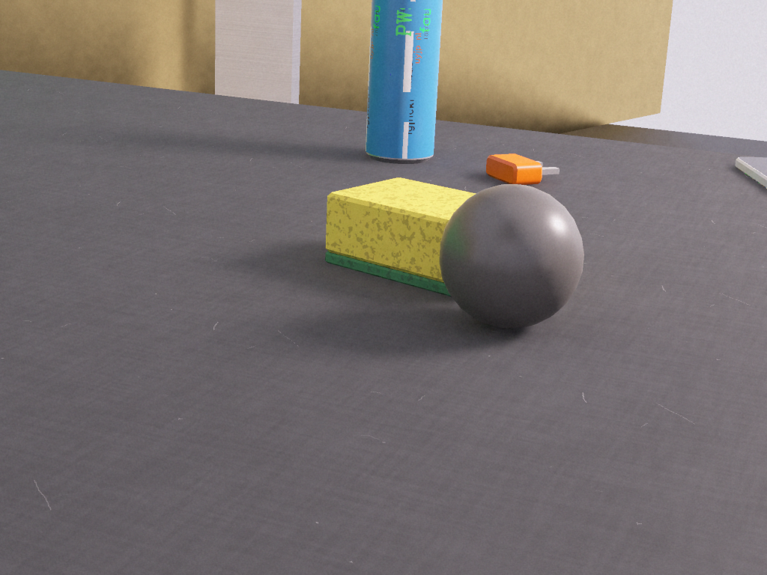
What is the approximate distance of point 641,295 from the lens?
2.065 ft

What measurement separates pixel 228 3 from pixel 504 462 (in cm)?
305.3

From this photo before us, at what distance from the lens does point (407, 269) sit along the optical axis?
0.624 m

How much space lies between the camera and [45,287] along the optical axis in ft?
1.955

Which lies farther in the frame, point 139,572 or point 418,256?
point 418,256

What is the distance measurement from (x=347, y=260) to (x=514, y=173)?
253 mm

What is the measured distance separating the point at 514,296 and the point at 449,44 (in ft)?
12.829

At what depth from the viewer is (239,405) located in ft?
1.531

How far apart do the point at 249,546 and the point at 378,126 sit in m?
0.593

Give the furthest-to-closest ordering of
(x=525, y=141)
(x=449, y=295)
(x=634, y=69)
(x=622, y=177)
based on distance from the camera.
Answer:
1. (x=634, y=69)
2. (x=525, y=141)
3. (x=622, y=177)
4. (x=449, y=295)

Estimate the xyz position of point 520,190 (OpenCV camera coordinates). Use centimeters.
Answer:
(6.2, -4.4, 54.8)

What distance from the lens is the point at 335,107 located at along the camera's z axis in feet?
12.912

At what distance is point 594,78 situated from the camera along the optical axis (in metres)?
5.208

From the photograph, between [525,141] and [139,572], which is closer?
[139,572]

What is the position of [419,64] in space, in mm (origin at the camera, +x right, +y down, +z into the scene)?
(27, -166, 904)

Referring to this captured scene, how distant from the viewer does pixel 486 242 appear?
1.753 feet

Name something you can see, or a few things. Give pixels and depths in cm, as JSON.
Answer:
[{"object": "charger", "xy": [517, 169], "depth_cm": 86.4}]

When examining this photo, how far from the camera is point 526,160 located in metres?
0.880
